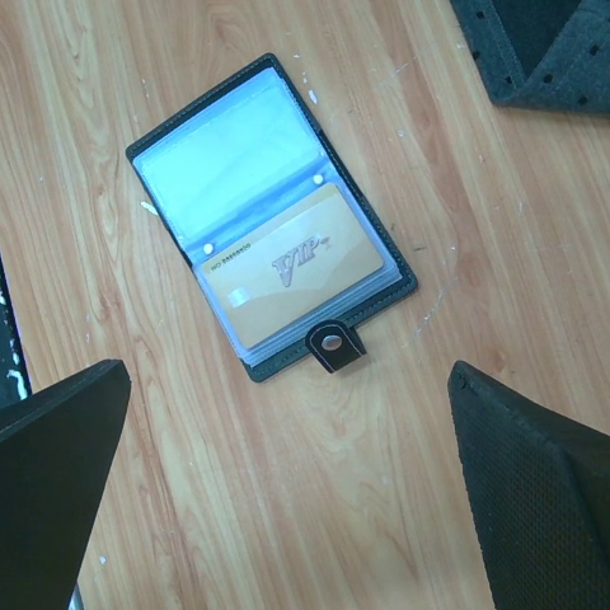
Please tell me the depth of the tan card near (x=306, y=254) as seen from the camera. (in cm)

Looks like 28.6 centimeters.

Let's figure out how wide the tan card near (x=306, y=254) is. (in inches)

It measures about 2.1 inches.

